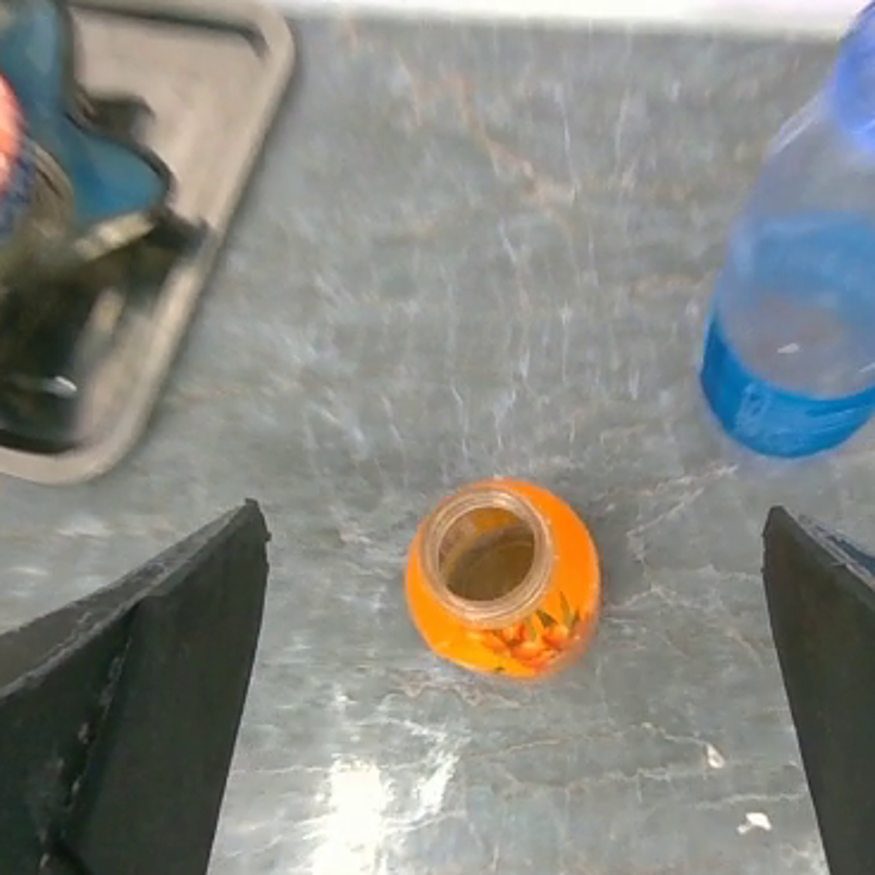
> How far must the arm move sideways so the gripper is aligned with the bottle at [861, 211]? Reply in plain English.
For the bottle at [861, 211]: 0.079 m to the right.
> Which way is the label at [778, 423] from the fingertips, left or right, and how far? Reply in plain English.
About 0.083 m to the right, I think.
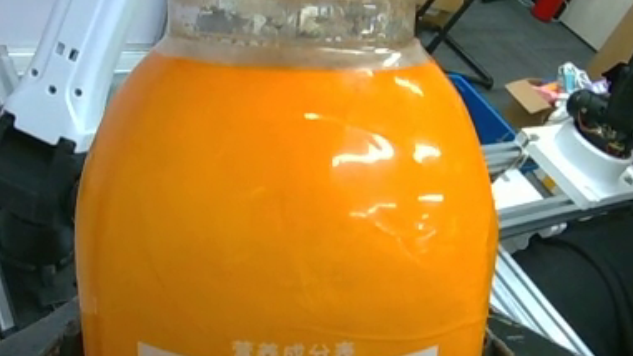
> How far must the arm move sideways so the gripper is aligned with the bottle? Reply in plain English.
For the bottle: 0.002 m to the right.
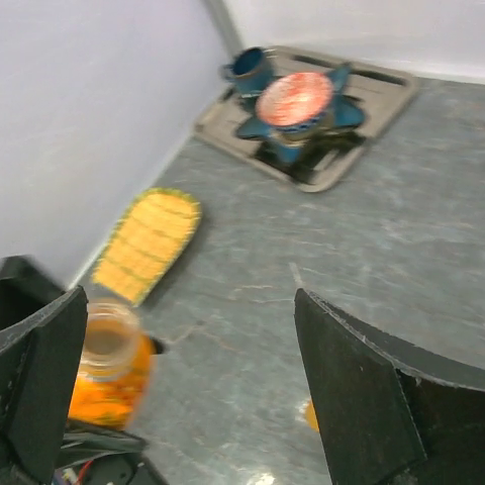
> How far must the arm move sideways so the gripper is aligned with the orange bottle at [115, 364]? Reply in plain English.
For the orange bottle at [115, 364]: 0.039 m to the left.
